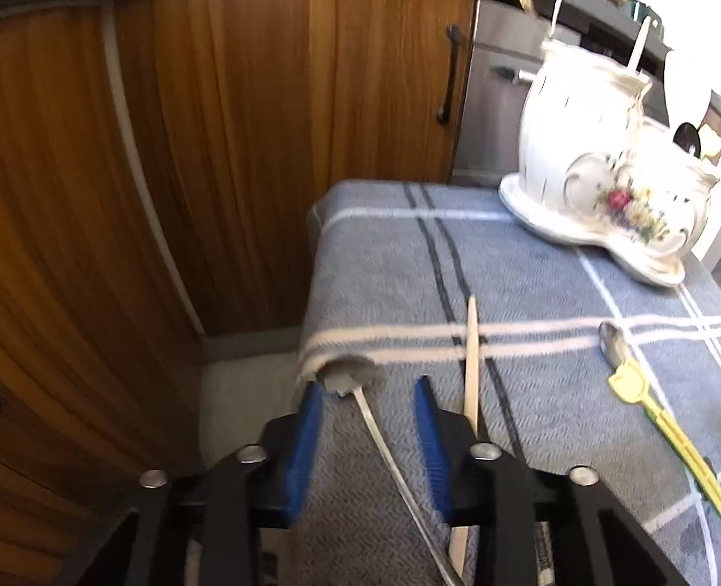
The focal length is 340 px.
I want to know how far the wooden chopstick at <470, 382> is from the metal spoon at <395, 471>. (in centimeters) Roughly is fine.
approximately 6 centimeters
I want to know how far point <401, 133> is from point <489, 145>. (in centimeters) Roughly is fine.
approximately 15 centimeters
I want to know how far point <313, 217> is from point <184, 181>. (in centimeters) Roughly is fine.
approximately 21 centimeters
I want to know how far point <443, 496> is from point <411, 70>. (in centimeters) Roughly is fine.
approximately 46 centimeters
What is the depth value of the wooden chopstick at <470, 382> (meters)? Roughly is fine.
approximately 0.15 meters
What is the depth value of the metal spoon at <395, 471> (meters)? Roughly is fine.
approximately 0.12 meters
